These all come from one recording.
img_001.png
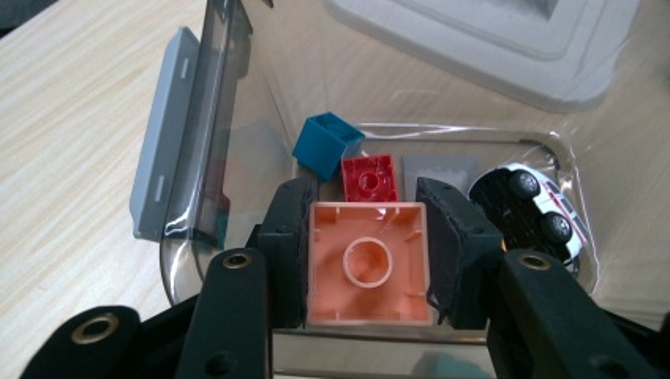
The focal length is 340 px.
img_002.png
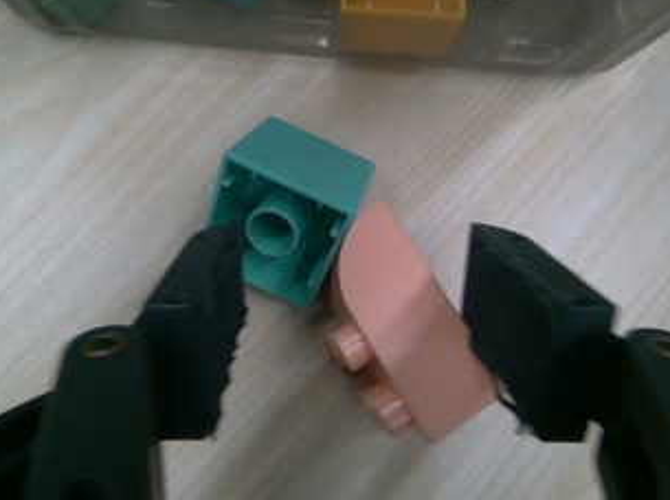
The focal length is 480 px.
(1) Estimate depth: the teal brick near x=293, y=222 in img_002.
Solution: about 10.3 cm
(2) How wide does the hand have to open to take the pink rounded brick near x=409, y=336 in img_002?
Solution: about 2.4 cm
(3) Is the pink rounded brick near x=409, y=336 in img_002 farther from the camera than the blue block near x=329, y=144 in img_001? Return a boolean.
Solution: false
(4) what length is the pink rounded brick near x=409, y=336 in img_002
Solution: about 4.1 cm
